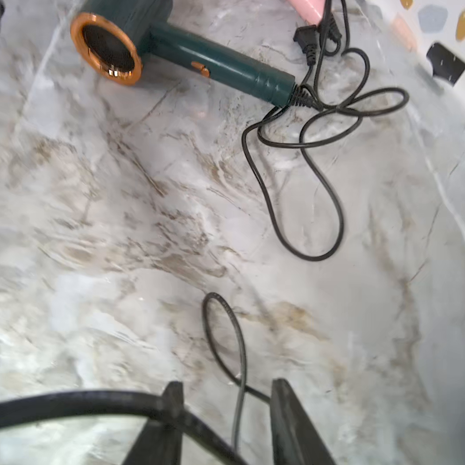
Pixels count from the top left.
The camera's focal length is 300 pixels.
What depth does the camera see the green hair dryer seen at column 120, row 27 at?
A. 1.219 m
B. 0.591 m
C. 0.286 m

C. 0.286 m

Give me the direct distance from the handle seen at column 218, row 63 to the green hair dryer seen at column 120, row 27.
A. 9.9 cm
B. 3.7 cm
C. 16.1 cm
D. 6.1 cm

A. 9.9 cm

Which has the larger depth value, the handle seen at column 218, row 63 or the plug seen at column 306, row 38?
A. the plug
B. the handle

A. the plug

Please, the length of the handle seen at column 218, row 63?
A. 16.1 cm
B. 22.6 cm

A. 16.1 cm

